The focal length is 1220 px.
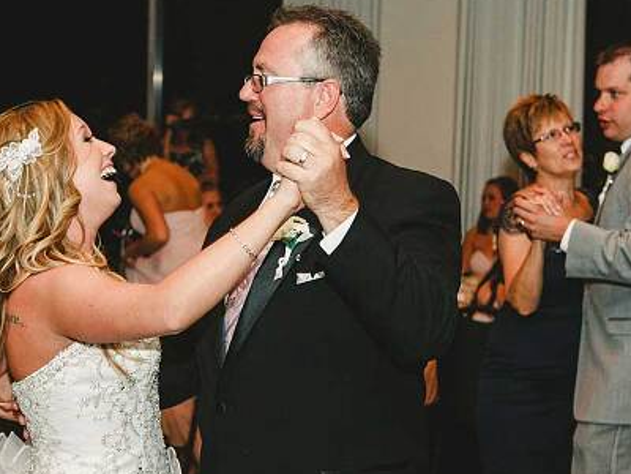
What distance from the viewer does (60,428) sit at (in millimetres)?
2257

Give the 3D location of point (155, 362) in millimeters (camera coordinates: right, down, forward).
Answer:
(-306, 240, 2336)

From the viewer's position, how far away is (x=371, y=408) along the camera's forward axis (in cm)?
208

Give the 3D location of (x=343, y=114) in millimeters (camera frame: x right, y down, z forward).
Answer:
(48, -213, 2134)

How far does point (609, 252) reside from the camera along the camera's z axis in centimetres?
309

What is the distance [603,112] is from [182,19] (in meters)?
6.61

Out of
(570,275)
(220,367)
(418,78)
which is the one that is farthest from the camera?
(418,78)

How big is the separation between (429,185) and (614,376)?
4.15 ft

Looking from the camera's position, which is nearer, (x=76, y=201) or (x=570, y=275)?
(x=76, y=201)

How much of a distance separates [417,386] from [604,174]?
6.75 metres

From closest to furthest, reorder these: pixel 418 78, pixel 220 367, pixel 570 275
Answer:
1. pixel 220 367
2. pixel 570 275
3. pixel 418 78

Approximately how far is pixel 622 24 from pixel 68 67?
4.46 meters

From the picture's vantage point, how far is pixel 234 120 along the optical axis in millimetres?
9540

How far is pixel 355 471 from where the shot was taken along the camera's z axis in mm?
2063

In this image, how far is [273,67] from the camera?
2.10 metres

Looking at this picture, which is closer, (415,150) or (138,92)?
(415,150)

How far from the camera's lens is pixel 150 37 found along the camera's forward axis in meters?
9.55

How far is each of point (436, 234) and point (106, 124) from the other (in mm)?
7929

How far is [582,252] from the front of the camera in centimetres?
314

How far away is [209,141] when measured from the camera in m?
8.72

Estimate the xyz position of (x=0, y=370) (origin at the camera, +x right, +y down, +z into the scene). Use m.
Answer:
(-0.64, 0.27, 2.49)

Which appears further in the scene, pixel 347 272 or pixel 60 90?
pixel 60 90

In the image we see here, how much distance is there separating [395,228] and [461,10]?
20.3 feet
